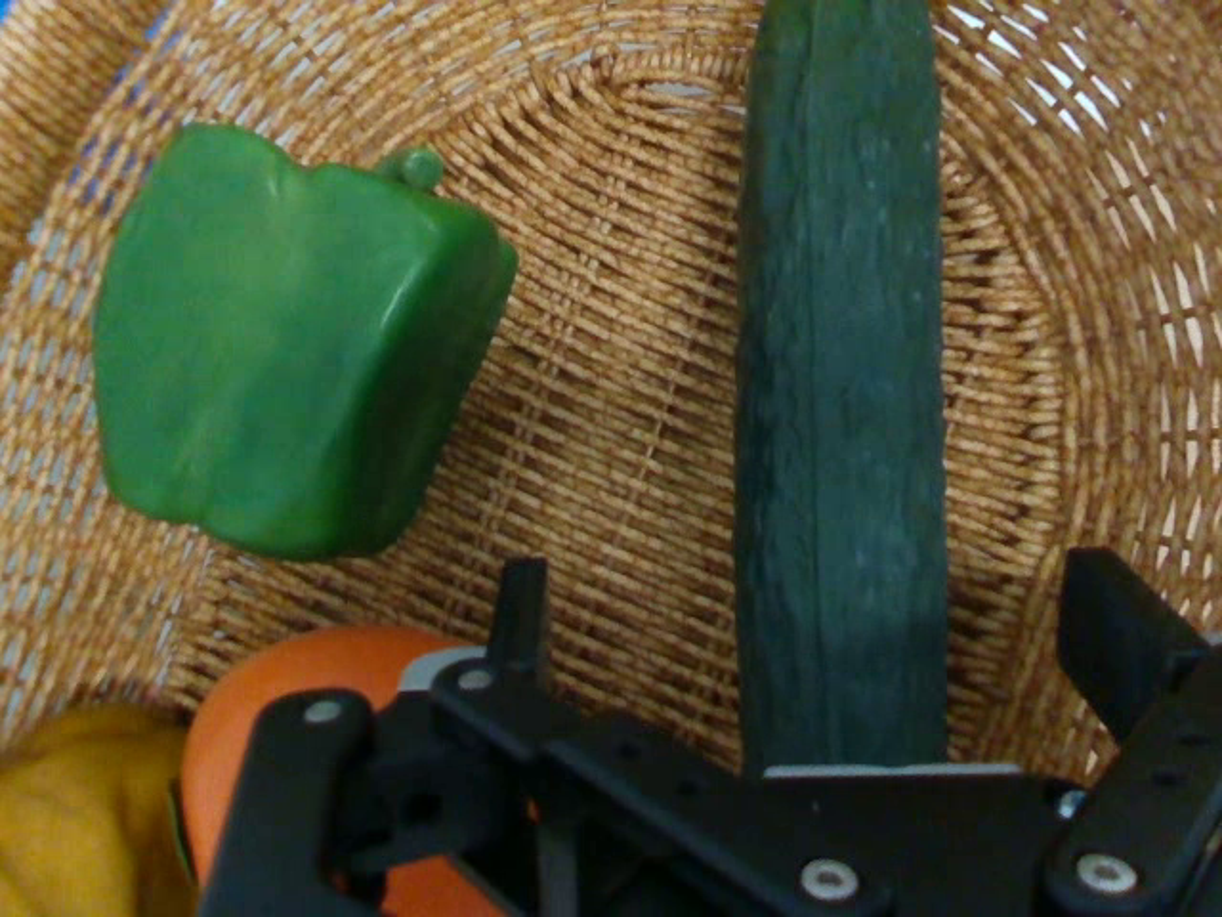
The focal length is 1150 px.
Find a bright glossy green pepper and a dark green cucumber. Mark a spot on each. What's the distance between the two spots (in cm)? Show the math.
Bright glossy green pepper: at (289, 342), depth ≈ 20.6 cm
Dark green cucumber: at (841, 442), depth ≈ 19.6 cm
Offset across the image ≈ 9.8 cm
Depth offset = 20.6 - 19.6 = 1.0 cm
Total distance = sqrt(offset across the image^2 + depth offset^2) = sqrt(9.8^2 + 1.0^2) = 9.9 cm
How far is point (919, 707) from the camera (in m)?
0.192
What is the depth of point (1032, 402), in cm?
23.8
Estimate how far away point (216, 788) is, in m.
0.185
